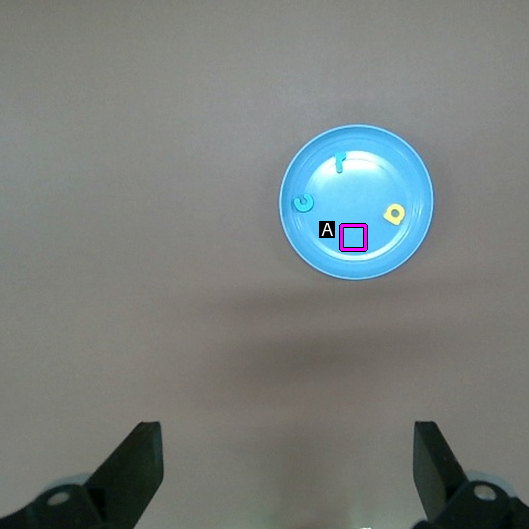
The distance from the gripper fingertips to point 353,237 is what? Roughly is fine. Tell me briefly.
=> Distance from the fingertips to point 353,237: 429 millimeters.
